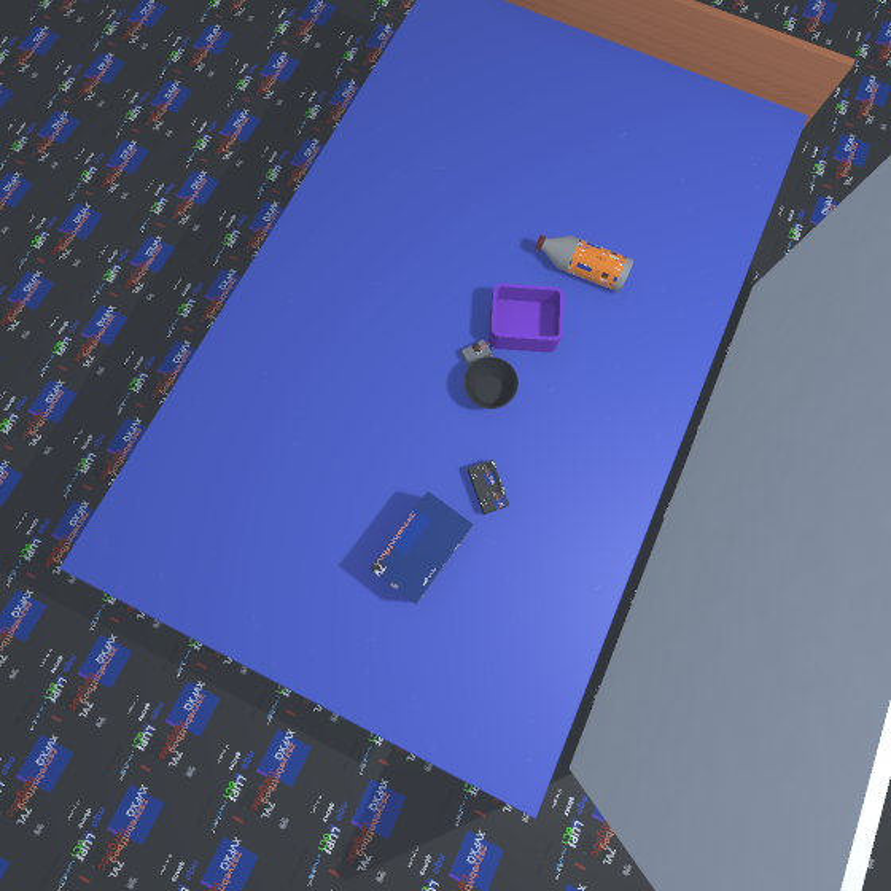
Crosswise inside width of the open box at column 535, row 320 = 9.7 cm
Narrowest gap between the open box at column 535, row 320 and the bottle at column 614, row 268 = 6.1 cm
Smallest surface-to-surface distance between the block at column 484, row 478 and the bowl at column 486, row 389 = 9.4 cm
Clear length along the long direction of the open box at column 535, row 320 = 12.2 cm
